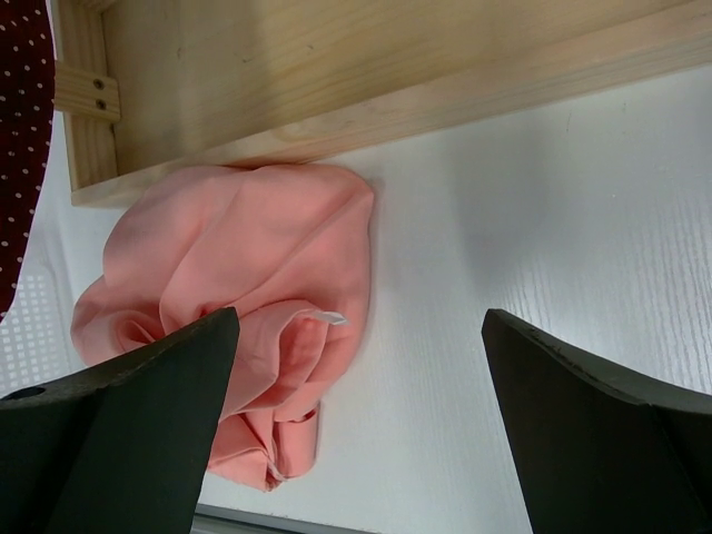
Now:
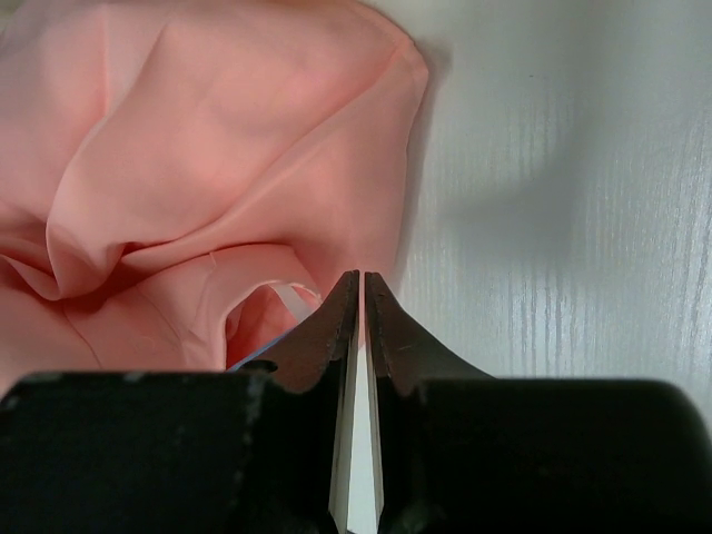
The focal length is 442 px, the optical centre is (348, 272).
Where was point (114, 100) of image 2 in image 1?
[207, 225]
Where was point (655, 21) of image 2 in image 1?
[476, 163]
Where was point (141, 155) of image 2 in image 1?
[222, 253]
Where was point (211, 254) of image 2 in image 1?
[259, 309]
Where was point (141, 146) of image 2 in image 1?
[222, 248]
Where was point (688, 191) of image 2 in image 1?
[509, 239]
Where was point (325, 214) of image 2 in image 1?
[326, 275]
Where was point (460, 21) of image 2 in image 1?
[387, 168]
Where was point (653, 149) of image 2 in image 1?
[489, 221]
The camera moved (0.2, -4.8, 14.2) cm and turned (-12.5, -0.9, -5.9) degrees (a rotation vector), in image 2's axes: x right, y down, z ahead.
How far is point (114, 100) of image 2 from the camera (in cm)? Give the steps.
Match in image 1: (207, 225)
Lens distortion: small
Corrected for the turn = (207, 225) rotated by (12.5, 0.9, 5.9) degrees = (218, 109)
Shift in x = 218 - 114 = 104 px
Pixels from centre = 218 - 348 = -130 px
Depth = (focal length * move right - pixels from centre * move ahead) / shift = (442 * 0.2 - (-130) * 14.2) / 104 = (88.4 - (-1846)) / 104 = 1934.4 / 104 = 18.6 cm
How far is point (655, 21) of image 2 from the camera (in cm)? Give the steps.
Match in image 1: (476, 163)
Lens distortion: too large to triangulate
Depth ≈ 14.7 cm
